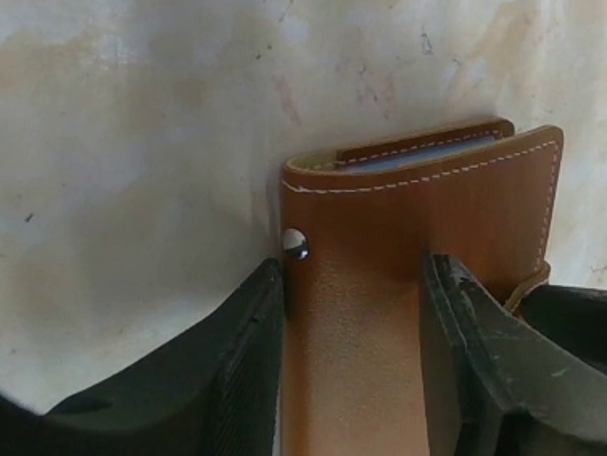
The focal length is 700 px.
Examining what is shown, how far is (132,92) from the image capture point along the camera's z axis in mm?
122

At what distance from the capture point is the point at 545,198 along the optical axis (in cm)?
17.0

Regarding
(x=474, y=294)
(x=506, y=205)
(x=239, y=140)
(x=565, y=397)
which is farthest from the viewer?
(x=506, y=205)

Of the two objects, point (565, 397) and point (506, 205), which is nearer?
point (565, 397)

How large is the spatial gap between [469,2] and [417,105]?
0.028 meters

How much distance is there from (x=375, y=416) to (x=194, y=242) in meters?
0.064

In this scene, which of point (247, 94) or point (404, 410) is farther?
point (404, 410)

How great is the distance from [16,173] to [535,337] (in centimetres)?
8.5

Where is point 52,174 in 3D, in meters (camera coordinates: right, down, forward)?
(-0.042, -0.009, 0.119)

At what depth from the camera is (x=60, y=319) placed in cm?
13.0

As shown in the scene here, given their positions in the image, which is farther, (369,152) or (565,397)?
(369,152)

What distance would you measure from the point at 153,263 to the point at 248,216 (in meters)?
0.021

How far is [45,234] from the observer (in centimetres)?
12.2

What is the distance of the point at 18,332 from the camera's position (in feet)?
0.414

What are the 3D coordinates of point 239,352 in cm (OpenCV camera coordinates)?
(-0.8, 1.7, 9.6)

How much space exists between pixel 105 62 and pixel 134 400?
2.43 inches

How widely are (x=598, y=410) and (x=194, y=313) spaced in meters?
0.092

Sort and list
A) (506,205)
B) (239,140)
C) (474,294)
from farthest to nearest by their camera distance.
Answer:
(506,205)
(239,140)
(474,294)

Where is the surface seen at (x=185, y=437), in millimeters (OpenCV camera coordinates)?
(-11, 21, 71)

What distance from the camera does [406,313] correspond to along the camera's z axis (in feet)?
0.523

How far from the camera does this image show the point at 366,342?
0.158 metres

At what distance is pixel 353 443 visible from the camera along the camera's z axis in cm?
17.0

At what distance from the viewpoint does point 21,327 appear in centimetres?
12.6
